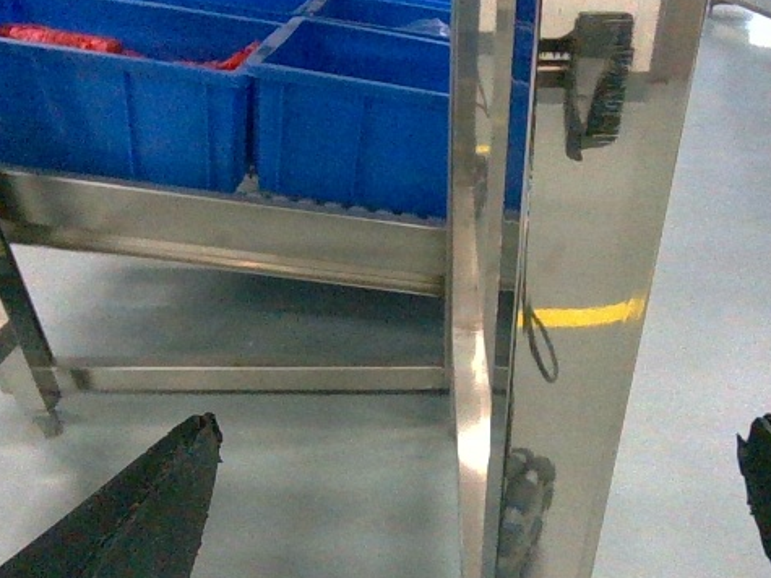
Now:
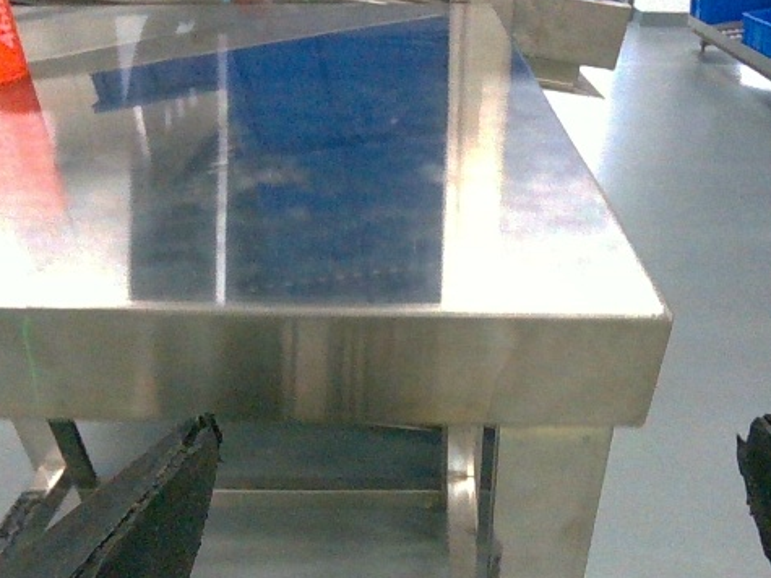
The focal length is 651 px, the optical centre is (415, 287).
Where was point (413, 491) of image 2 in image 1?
[410, 367]
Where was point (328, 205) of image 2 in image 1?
out of view
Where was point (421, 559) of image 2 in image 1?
[422, 441]
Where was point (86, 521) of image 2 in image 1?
on the gripper
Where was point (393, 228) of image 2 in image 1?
out of view
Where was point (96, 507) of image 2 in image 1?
on the gripper
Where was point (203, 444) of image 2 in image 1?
on the gripper
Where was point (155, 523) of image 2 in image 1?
on the gripper
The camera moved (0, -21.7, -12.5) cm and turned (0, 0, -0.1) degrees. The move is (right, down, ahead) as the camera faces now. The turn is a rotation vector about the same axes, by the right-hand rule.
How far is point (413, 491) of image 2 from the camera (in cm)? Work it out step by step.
Match in image 1: (410, 367)
Lens distortion: small
Corrected for the turn = (410, 367) rotated by (0, 0, 0.1) degrees = (410, 367)
Parallax in y = 367 − 491 = -124 px
Pixels from centre = 367 − 287 = 80 px
Depth = (focal length × move down − pixels from centre × move ahead) ÷ parallax = (651 × (-21.7) − 80 × (-12.5)) ÷ (-124) = (-14126.7 − (-1000)) ÷ (-124) = -13126.7 ÷ (-124) = 105.9 cm
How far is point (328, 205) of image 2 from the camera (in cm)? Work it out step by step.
Match in image 1: out of view, so can't triangulate
Estimated depth ≈ 24.4 cm
